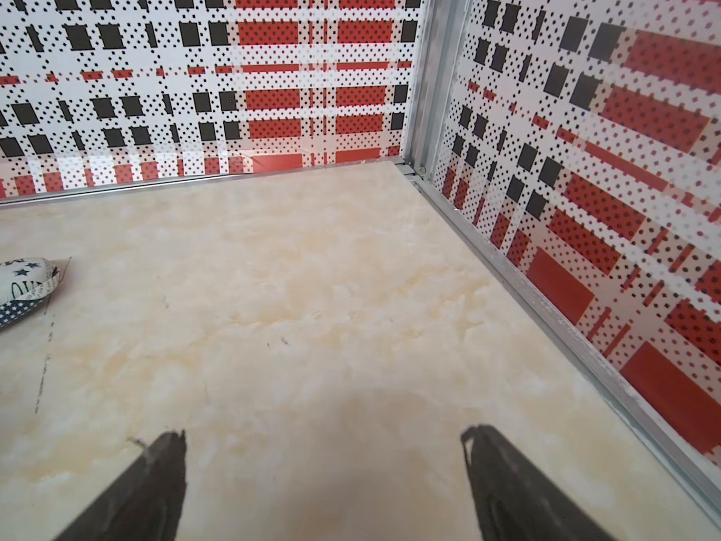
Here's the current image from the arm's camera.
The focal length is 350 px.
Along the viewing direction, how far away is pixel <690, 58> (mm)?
Estimated at 245 mm.

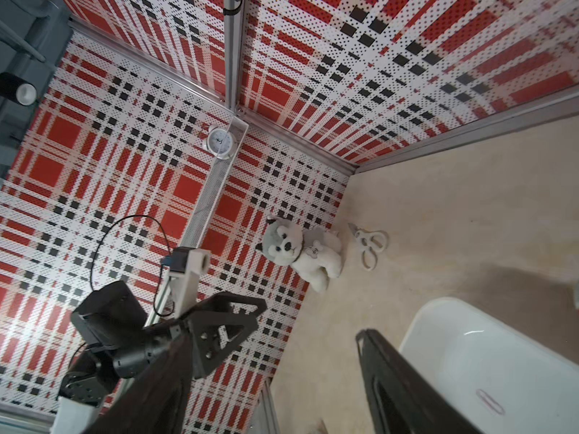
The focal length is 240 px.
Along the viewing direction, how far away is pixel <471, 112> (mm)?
Estimated at 476 mm.

